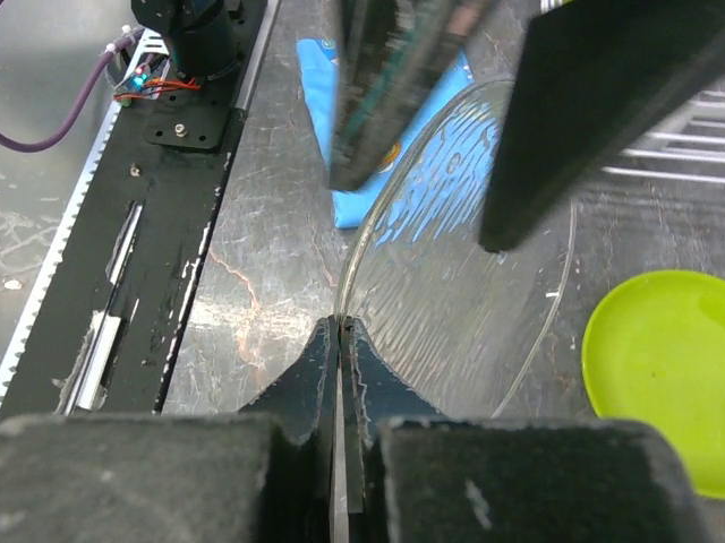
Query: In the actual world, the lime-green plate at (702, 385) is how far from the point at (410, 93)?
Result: 35.1 centimeters
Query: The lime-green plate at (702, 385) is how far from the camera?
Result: 34.2 centimeters
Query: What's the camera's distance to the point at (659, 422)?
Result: 33.3 centimeters
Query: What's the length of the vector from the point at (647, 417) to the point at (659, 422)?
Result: 0.8 centimeters
